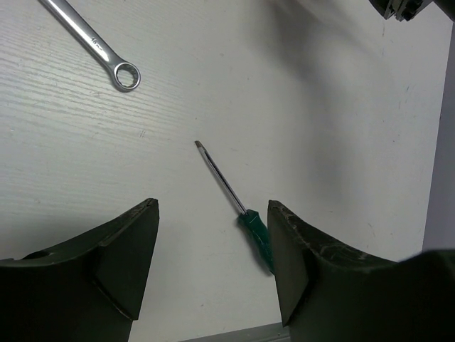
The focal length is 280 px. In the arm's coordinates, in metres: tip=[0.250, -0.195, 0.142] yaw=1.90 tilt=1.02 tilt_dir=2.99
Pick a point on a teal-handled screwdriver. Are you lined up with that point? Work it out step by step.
Teal-handled screwdriver: pixel (249, 219)
Going straight down, the gripper lands at: (133, 188)
Gap right in the picture ≈ 0.124 m
Gap up in the picture ≈ -0.039 m
Picture right, in the arm's axes = (cos(yaw), sin(yaw)) = (cos(1.90), sin(1.90)) = (-0.323, 0.946)
Picture up, in the arm's axes = (-sin(yaw), cos(yaw)) = (-0.946, -0.323)
Move = gap right × picture right + gap up × picture up = 0.124 × (-0.323, 0.946) + (-0.039) × (-0.946, -0.323) = (-0.003, 0.130) m
New position = tip + move = (0.250, -0.195) + (-0.003, 0.130) = (0.247, -0.065) m
Length of the move = √((-0.003)² + 0.130²) = 0.130 m
Lined up (within 0.02 m)? 0.130 ≥ 0.02, so no
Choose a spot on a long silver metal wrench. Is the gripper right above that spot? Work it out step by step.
Long silver metal wrench: pixel (70, 17)
Going straight down, the gripper lands at: (133, 188)
Gap right in the picture ≈ -0.051 m
Gap up in the picture ≈ 0.135 m
Picture right, in the arm's axes = (cos(yaw), sin(yaw)) = (cos(1.90), sin(1.90)) = (-0.323, 0.946)
Picture up, in the arm's axes = (-sin(yaw), cos(yaw)) = (-0.946, -0.323)
Move = gap right × picture right + gap up × picture up = -0.051 × (-0.323, 0.946) + 0.135 × (-0.946, -0.323) = (-0.111, -0.092) m
New position = tip + move = (0.250, -0.195) + (-0.111, -0.092) = (0.139, -0.287) m
Length of the move = √((-0.111)² + (-0.092)²) = 0.144 m
Lined up (within 0.02 m)? 0.144 ≥ 0.02, so no
